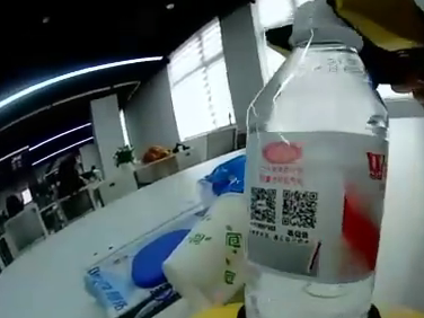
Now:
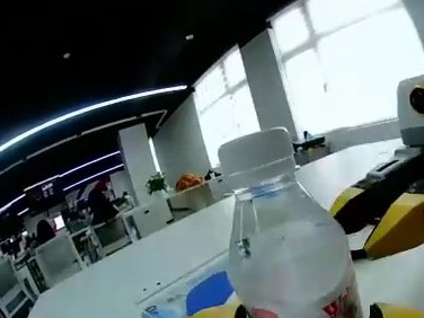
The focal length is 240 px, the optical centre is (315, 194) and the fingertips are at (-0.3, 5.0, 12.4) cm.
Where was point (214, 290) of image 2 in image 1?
[163, 249]
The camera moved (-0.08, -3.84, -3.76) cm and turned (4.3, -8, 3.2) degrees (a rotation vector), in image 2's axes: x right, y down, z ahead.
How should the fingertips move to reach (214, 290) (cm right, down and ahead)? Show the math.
In image 1: (163, 249)
Lens distortion: too large to triangulate
Depth ≈ 27.6 cm
Right of the camera ≈ -13.1 cm
Down from the camera ≈ 12.5 cm
Offset = (right, down, depth) - fingertips = (-13.1, 12.5, 27.6) - (-0.3, 5.0, 12.4) = (-12.8, 7.5, 15.2) cm
Between the fingers? no
